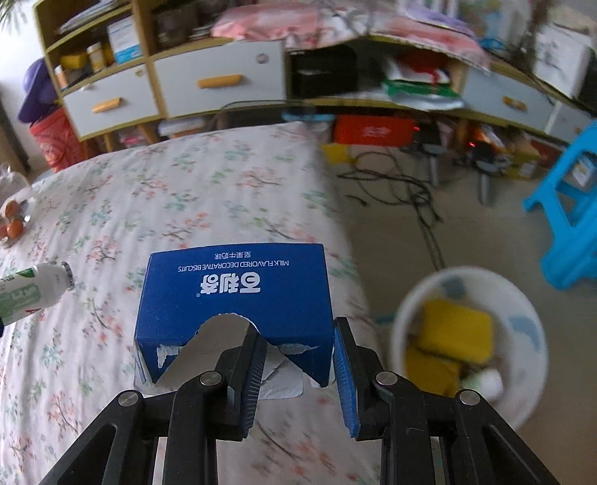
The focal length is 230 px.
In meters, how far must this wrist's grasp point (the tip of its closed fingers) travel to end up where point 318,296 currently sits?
0.03

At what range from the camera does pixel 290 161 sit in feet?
1.12

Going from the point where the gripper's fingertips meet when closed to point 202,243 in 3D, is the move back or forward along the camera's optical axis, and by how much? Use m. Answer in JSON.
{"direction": "forward", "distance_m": 0.138}

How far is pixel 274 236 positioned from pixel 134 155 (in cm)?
32.8

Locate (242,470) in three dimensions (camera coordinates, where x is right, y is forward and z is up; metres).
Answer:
(-0.041, 0.143, -0.165)

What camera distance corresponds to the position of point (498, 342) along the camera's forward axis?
0.25 meters

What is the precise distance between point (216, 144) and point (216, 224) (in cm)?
16.9

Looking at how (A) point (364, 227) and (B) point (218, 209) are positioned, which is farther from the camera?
(A) point (364, 227)

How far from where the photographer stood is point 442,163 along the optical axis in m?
0.80

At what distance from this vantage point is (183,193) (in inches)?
12.39

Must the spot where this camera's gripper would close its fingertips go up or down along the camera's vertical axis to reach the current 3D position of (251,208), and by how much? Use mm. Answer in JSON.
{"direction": "up", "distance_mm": 84}

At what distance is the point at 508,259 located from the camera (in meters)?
0.59

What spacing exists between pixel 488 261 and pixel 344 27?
30.08 inches

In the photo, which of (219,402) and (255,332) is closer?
(219,402)

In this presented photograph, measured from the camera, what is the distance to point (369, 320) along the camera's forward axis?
217mm

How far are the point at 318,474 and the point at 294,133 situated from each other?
1.381 feet

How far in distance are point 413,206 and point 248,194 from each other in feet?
1.83

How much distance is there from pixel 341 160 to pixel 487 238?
1.705 ft

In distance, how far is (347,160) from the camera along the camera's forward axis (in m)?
0.81

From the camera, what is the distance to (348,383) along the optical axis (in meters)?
0.08

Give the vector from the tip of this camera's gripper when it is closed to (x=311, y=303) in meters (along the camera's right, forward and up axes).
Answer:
(0.004, -0.027, 0.016)

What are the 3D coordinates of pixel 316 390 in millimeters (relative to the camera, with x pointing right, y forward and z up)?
(14, 181, -108)

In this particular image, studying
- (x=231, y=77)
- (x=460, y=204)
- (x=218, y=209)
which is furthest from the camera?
(x=460, y=204)

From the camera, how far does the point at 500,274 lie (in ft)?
1.84

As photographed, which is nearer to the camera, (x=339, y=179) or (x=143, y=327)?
(x=143, y=327)

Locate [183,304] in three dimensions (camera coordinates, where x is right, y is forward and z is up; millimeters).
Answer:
(-48, 101, -23)

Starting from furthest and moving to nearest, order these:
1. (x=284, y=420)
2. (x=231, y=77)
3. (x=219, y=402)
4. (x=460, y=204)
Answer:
1. (x=460, y=204)
2. (x=231, y=77)
3. (x=284, y=420)
4. (x=219, y=402)
